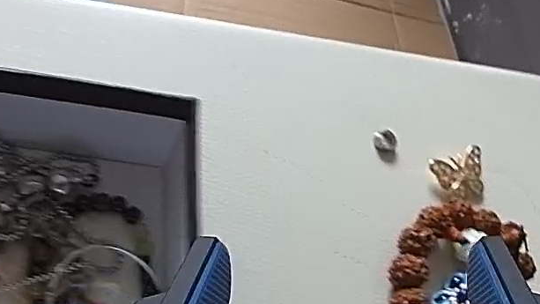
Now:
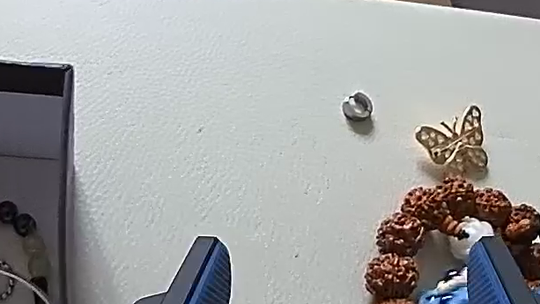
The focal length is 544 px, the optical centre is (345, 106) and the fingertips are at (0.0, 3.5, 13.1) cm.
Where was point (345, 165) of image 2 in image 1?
[373, 185]
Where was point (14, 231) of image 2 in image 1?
[123, 219]
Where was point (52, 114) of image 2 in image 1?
[170, 132]
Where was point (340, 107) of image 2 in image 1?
[371, 140]
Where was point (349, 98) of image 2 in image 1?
[379, 133]
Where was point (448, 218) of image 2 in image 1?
[453, 229]
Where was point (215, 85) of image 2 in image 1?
[276, 117]
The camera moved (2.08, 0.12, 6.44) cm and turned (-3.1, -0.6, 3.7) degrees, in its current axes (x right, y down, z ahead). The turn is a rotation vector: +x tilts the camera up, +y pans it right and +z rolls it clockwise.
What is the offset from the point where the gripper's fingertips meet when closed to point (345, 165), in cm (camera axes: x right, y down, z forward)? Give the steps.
Same point in image 1: (373, 185)
Lens distortion: small
Corrected for the turn = (373, 185) rotated by (3.1, 0.6, -3.7) degrees = (383, 153)
Parallax in x = 383 - 345 = 38 px
Pixels from centre = 383 - 345 = 38 px
Depth = (focal length × move right - pixels from centre × move ahead) / parallax = (544 × 2.08 - 38 × 6.44) / 38 = (1131.52 - 244.72) / 38 = 886.8 / 38 = 23.3 cm
Right of the camera = (x - centre x) × depth / focal length = (345 - 345) × 23.3 / 544 = 0.0 cm
Down from the camera = (y - centre y) × depth / focal length = (165 - 106) × 23.3 / 544 = 2.5 cm
From the fingertips = (right, down, depth) - fingertips = (0.0, 2.5, 23.3) - (0.0, 3.5, 13.1) = (0.0, -1.0, 10.2) cm
Between the fingers? no
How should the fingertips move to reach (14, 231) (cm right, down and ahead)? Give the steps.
Same point in image 1: (123, 219)
Lens distortion: too large to triangulate
Estimated depth ≈ 15.4 cm
Right of the camera ≈ -11.0 cm
Down from the camera ≈ 4.1 cm
From the fingertips = (right, down, depth) - fingertips = (-11.0, 4.1, 15.4) - (0.0, 3.5, 13.1) = (-11.0, 0.6, 2.3) cm
Between the fingers? no
